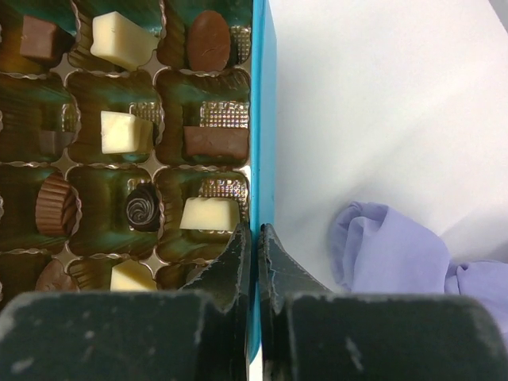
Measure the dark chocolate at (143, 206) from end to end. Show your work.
True size ≈ 2.5 cm
Edge pixels: (143, 184), (143, 231)
Apparent size = 231 − 184 = 47 px
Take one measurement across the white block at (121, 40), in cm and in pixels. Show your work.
True size ≈ 2.2 cm
Edge pixels: (112, 62), (130, 21)
Apparent size = √((130 − 112)² + (62 − 21)²) = 45 px
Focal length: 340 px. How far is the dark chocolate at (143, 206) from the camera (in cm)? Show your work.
Distance = focal length × true size ÷ apparent size = 340 × 2.5 ÷ 47 = 18.1 cm
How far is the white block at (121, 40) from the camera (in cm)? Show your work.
Distance = focal length × true size ÷ apparent size = 340 × 2.2 ÷ 45 = 16.6 cm
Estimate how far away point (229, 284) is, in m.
0.082
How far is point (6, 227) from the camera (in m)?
0.181
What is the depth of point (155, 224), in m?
0.181
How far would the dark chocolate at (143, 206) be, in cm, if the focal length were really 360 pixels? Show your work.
Distance = focal length × true size ÷ apparent size = 360 × 2.5 ÷ 47 = 19.1 cm
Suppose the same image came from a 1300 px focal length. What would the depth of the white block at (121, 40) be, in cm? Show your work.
Distance = focal length × true size ÷ apparent size = 1300 × 2.2 ÷ 45 = 63.6 cm
